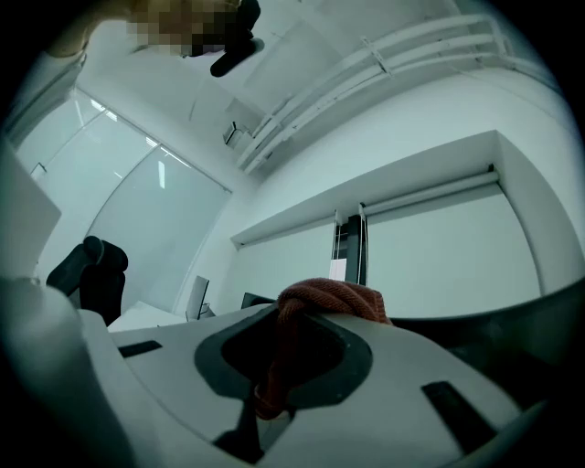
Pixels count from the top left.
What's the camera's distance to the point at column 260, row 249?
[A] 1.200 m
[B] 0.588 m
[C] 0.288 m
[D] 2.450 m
A
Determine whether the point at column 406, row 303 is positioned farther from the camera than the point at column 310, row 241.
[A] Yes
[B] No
B
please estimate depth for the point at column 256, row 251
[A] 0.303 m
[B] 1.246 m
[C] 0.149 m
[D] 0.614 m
B
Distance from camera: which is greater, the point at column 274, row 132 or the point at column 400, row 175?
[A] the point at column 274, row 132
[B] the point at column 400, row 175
A
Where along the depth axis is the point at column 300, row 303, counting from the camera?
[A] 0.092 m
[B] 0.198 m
A
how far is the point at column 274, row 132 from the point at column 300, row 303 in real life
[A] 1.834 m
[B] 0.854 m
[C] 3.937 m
A
